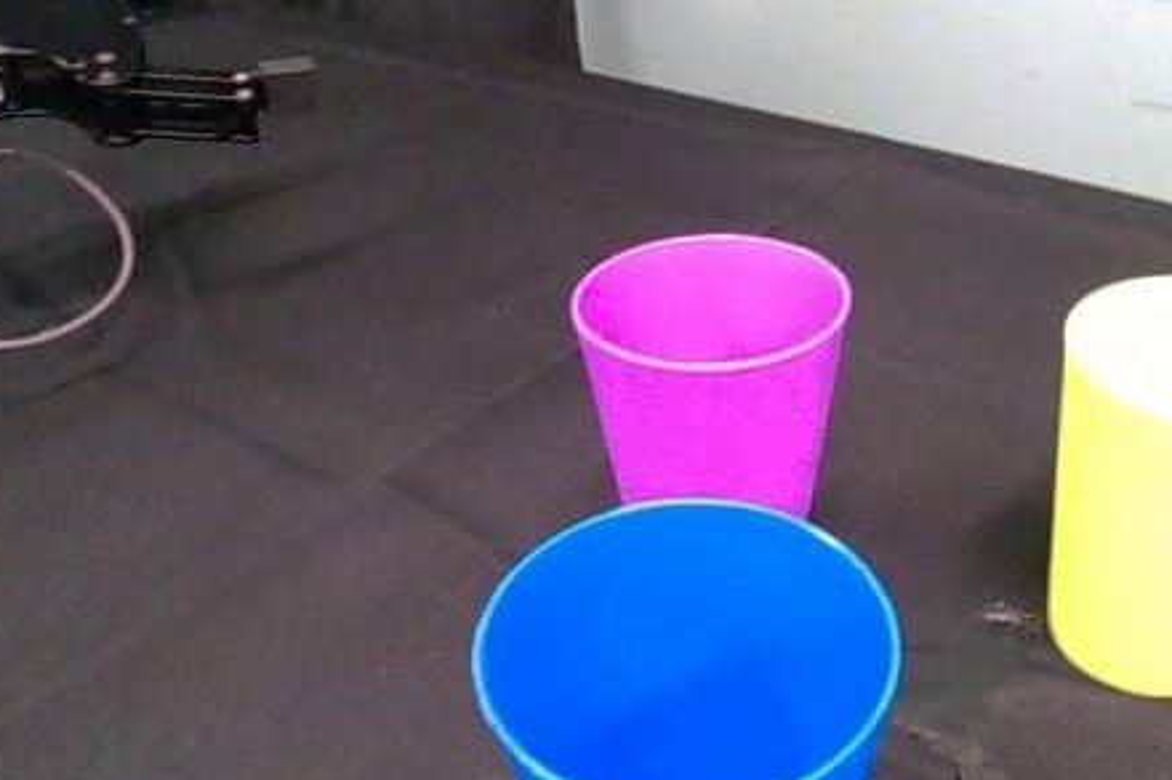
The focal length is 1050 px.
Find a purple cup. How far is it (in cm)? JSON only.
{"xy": [707, 334], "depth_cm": 27.8}
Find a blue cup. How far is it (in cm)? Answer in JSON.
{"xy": [691, 656], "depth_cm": 19.9}
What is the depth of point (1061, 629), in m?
0.254
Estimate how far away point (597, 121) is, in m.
0.575
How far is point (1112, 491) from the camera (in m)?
0.215
